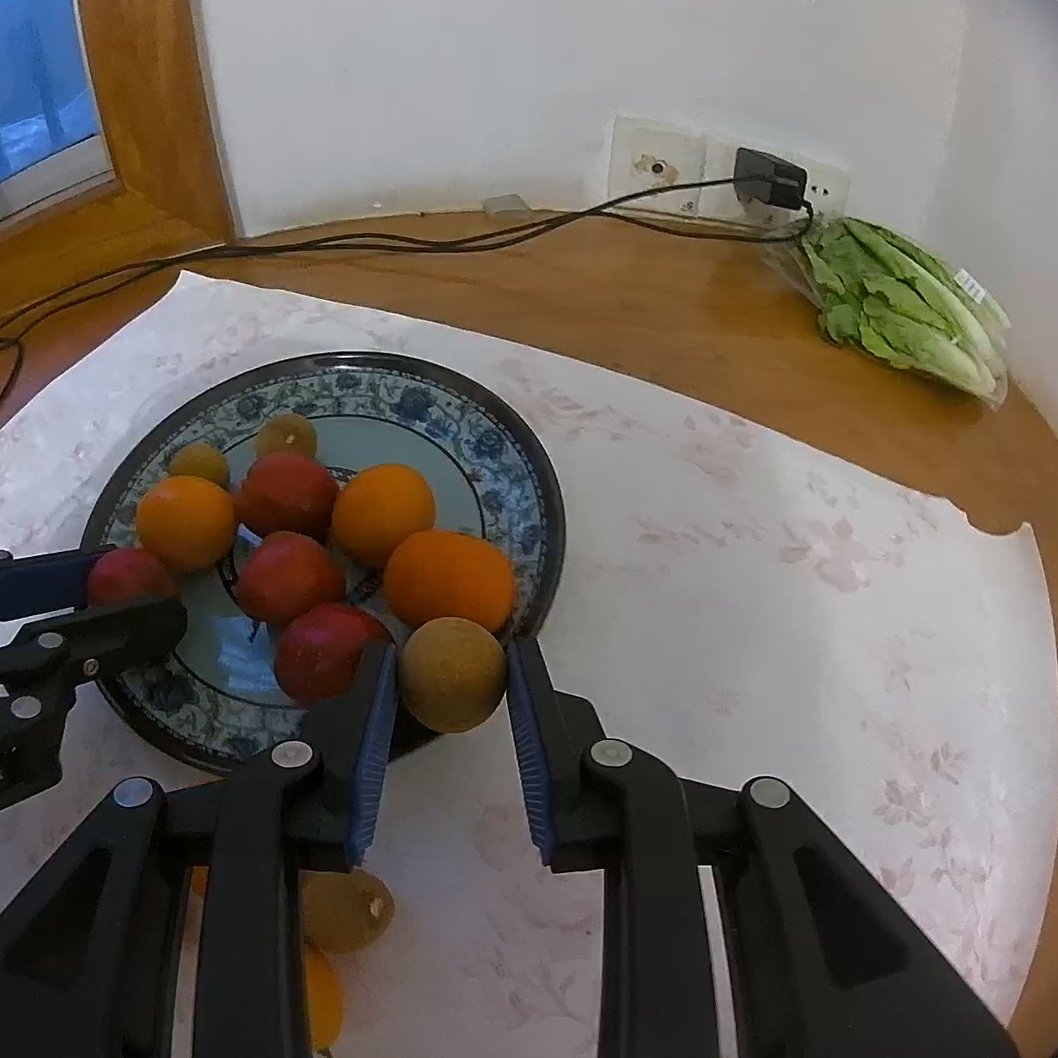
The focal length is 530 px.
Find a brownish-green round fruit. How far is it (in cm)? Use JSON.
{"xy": [451, 671], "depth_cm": 11.2}
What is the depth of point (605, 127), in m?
0.345
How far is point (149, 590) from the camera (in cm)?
14.2
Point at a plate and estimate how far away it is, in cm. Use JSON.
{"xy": [212, 706], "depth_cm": 14.2}
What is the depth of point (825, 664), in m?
0.147
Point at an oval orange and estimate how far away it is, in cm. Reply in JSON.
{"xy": [437, 575], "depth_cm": 13.7}
